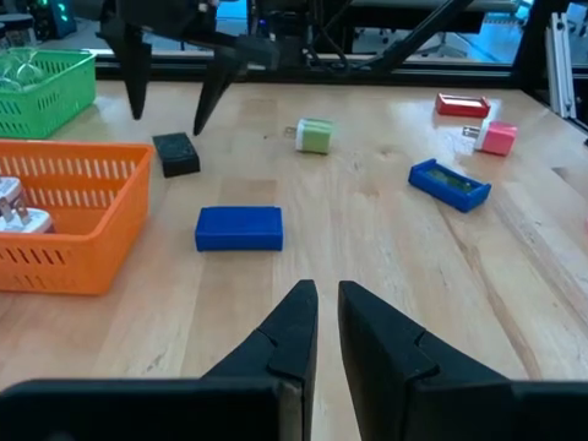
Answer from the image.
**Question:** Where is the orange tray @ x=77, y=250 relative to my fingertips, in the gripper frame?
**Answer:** 12.5 cm left, then 3.1 cm down, then 9.9 cm forward

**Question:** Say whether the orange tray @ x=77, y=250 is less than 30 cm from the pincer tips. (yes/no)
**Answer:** yes

